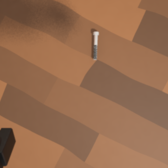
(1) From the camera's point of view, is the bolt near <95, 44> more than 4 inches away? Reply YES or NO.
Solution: YES
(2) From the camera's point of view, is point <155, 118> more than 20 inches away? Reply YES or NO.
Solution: NO
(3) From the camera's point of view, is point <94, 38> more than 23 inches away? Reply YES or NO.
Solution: NO
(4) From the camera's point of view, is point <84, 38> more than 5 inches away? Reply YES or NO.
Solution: YES
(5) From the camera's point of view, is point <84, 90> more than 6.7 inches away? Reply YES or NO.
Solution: YES
